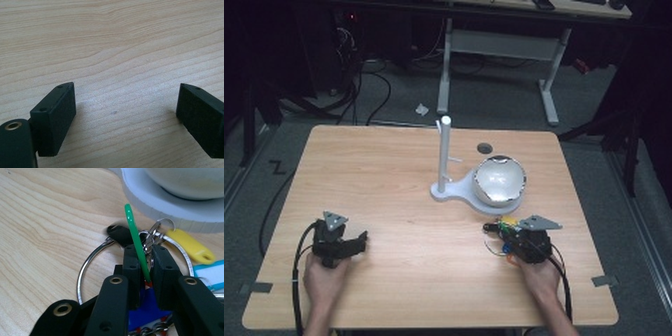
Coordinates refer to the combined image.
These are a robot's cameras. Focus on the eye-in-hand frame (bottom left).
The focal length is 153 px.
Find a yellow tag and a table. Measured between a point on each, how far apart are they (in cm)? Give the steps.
Yellow tag: at (190, 245), depth ≈ 13.4 cm
Table: at (26, 238), depth ≈ 14.5 cm
Gap across the image ≈ 15.4 cm
Depth gap = 14.5 - 13.4 = 1.1 cm
Total distance = sqrt(gap across the image^2 + depth gap^2) = sqrt(15.4^2 + 1.1^2) = 15.4 cm
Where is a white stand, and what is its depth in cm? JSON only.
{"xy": [194, 213], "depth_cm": 14.2}
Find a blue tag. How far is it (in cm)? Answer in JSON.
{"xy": [218, 271], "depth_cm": 11.9}
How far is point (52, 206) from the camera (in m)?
0.169
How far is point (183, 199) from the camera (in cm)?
15.3
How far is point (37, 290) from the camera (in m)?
0.117
